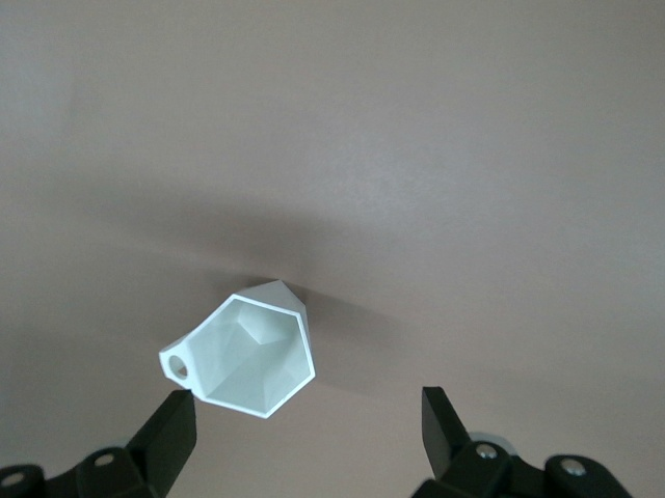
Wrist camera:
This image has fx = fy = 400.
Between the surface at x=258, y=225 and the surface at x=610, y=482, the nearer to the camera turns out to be the surface at x=610, y=482.
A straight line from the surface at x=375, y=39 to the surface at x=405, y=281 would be 20 cm long.
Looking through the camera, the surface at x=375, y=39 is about 32 cm away.
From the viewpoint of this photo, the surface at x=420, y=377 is 36 cm away.
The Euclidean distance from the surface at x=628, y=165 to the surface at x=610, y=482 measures 33 cm.
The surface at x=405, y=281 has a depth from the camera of 35 cm.
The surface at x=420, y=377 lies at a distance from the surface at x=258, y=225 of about 20 cm.
